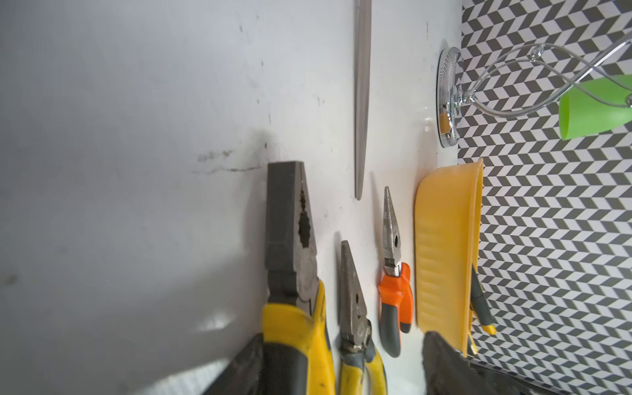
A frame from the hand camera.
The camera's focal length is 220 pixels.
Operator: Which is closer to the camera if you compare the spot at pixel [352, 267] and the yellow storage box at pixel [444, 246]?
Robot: the spot at pixel [352, 267]
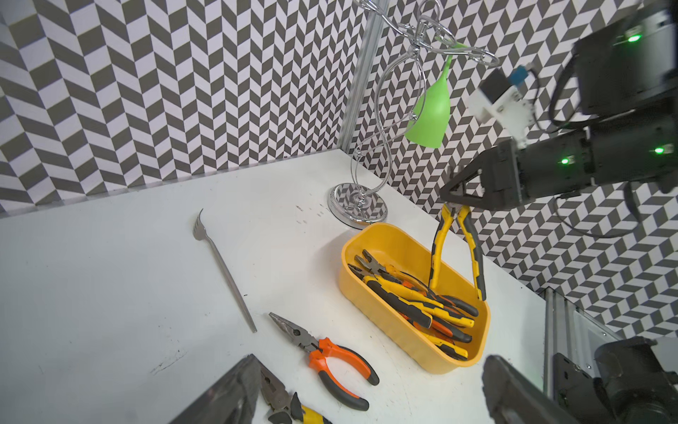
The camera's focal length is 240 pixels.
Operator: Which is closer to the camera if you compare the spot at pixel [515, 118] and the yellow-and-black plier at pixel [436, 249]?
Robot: the spot at pixel [515, 118]
